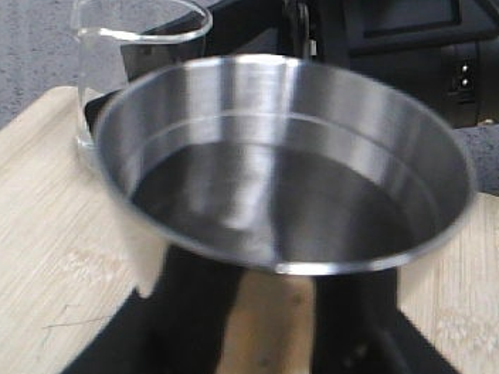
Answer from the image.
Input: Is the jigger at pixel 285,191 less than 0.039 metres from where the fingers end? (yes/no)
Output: yes
